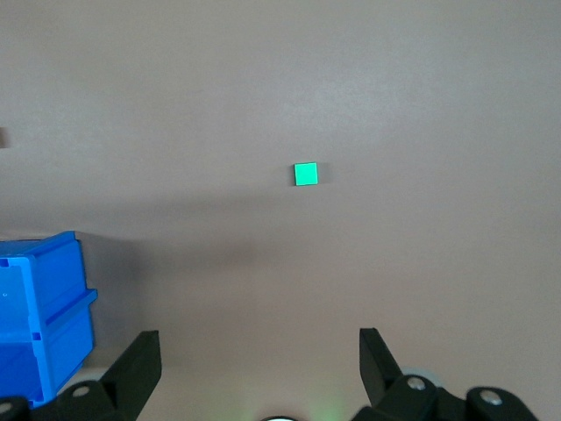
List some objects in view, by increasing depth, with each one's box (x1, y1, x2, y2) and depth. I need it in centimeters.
- blue plastic bin: [0, 232, 97, 407], 51.6 cm
- green cube: [295, 162, 318, 186], 56.5 cm

